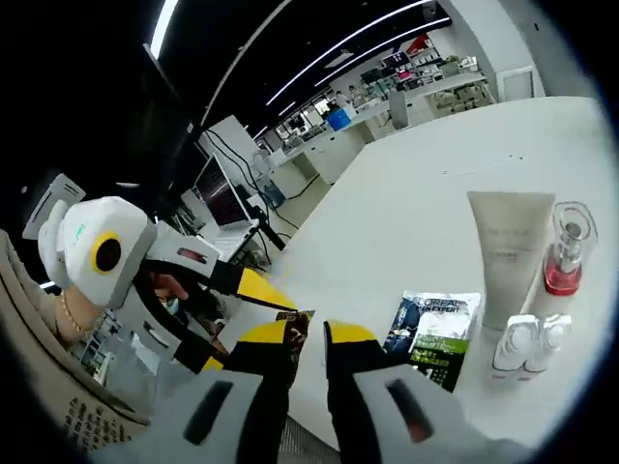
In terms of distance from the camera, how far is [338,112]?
243.9 cm

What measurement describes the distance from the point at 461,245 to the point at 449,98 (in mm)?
4201

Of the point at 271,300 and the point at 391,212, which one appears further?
the point at 391,212

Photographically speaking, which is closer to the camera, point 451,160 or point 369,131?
point 451,160

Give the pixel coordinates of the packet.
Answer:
(296,327)

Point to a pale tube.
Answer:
[508,251]

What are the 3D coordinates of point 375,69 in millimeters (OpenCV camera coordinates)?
(1670, -3956, 3554)

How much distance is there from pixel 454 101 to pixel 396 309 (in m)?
4.248

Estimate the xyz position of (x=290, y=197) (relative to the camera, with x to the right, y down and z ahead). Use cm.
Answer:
(-32.7, -68.0, 402.1)

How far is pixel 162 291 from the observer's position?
0.152 m

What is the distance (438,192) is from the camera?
383 mm

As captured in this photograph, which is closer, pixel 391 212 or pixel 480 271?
pixel 480 271

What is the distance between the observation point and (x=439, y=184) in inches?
15.84

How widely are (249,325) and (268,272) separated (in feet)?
0.634

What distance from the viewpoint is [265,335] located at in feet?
0.279

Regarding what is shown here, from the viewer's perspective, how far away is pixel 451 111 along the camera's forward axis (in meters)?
2.537

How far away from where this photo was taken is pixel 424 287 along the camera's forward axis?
10.06 inches

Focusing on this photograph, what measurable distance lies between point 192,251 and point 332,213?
0.541 meters

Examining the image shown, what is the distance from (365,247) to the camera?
41.6cm
